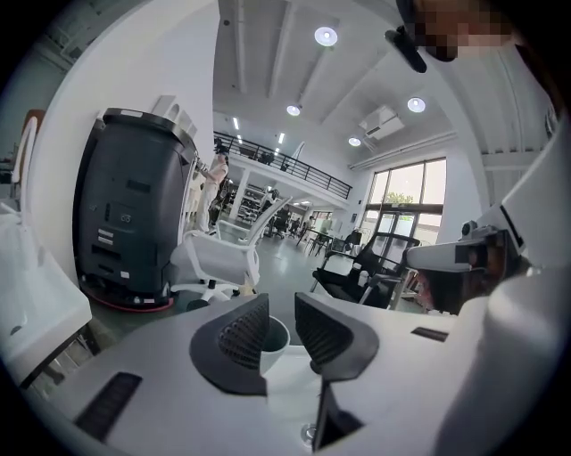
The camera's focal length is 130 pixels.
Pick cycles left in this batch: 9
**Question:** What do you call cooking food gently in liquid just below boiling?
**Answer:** Simmering

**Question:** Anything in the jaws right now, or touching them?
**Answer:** Possibly a whitish cup between them

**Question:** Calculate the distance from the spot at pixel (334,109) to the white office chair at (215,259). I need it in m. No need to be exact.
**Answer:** About 6.6 m.

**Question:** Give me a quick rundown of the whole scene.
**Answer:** This is a wide fisheye view of a bright, open indoor space with a grey floor, office chairs and a railed upper level. A big dark machine stands on the left, and tall windows let in daylight on the right. Black gripper jaws are in the foreground, and a person's blurred face is at the top right.

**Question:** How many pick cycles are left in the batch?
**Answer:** There are 9 pick cycles left.

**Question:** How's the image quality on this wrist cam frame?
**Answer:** It's a bright fisheye view with dark corners, and the background detail is a bit soft.

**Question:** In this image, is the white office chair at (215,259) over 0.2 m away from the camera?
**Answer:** yes

